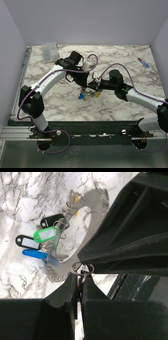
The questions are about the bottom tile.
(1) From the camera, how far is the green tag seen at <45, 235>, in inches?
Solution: approximately 10.3in
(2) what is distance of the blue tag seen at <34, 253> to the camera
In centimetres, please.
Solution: approximately 27.1cm
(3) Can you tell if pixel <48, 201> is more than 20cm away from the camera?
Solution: yes
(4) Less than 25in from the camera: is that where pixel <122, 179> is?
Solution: yes
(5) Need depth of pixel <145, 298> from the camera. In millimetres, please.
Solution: approximately 429mm
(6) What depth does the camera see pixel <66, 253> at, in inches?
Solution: approximately 11.8in
